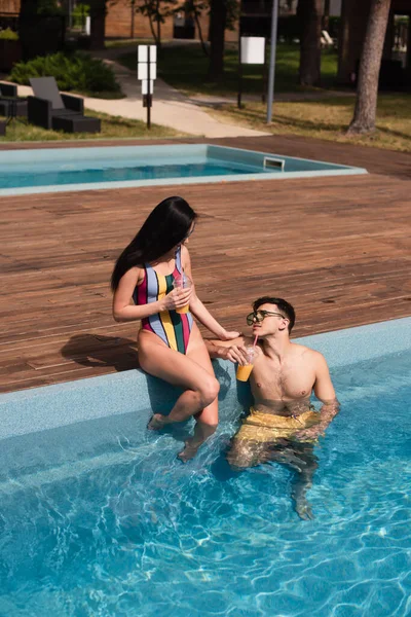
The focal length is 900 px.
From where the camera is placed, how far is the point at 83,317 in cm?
670

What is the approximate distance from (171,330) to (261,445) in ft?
2.88

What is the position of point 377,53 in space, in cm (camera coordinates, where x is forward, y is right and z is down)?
(1997, 383, -566)

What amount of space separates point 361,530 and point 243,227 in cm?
570

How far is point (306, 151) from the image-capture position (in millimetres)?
17734

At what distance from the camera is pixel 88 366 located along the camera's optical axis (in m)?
5.74

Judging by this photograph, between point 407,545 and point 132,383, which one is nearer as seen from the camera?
point 407,545

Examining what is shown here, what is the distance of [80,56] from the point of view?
3142 cm

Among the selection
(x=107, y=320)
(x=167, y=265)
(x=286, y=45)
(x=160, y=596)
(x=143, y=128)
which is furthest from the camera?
(x=286, y=45)

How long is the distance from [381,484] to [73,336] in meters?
2.33

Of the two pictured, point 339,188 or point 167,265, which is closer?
point 167,265

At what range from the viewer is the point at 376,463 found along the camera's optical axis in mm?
5594

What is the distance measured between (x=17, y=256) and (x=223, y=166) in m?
9.81

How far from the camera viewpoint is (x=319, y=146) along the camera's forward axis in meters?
18.7

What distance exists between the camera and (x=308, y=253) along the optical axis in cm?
898

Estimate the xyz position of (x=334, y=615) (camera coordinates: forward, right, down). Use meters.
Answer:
(4.14, 0.59, 1.41)

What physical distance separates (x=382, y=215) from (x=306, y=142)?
8.55 metres

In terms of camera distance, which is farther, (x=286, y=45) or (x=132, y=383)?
(x=286, y=45)

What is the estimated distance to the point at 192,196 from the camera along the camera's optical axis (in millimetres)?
12148

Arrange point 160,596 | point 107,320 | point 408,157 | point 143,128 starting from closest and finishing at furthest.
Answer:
point 160,596
point 107,320
point 408,157
point 143,128

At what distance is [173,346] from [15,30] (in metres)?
30.7

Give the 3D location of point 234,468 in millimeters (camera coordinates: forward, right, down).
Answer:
(5266, 172, 937)

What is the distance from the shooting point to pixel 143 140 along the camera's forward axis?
18797 millimetres
